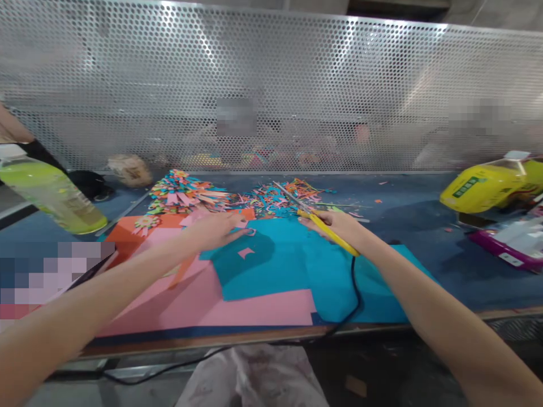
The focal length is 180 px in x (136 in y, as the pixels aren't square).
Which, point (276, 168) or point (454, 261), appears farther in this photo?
point (276, 168)

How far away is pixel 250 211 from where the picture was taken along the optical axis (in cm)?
44.5

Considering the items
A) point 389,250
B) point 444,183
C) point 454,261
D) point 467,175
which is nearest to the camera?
point 389,250

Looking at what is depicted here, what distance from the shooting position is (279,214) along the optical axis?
43.9cm

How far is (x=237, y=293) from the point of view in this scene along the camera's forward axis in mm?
252

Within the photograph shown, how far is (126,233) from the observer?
369mm

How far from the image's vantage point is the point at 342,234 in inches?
9.97

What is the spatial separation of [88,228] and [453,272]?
2.291ft

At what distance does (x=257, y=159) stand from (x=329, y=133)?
1.986 feet

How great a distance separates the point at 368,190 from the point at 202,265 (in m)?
0.560

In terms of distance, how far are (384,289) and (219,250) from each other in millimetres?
284

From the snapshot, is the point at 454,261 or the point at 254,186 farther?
the point at 254,186

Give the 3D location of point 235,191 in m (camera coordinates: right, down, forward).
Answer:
(-0.111, -0.049, 0.544)

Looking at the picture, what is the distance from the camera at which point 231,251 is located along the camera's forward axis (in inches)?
12.91

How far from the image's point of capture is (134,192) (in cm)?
54.0

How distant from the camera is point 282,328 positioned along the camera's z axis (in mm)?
219

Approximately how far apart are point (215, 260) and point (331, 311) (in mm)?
203

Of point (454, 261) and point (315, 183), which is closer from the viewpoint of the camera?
point (454, 261)

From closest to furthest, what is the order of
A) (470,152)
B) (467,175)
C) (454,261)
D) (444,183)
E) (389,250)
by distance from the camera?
(389,250) < (454,261) < (467,175) < (444,183) < (470,152)

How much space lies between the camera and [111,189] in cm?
52.4

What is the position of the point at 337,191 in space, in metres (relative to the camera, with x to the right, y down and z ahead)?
(0.213, -0.049, 0.568)

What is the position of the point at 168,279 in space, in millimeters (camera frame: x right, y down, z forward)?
(-163, 158, 278)

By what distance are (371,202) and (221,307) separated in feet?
1.612
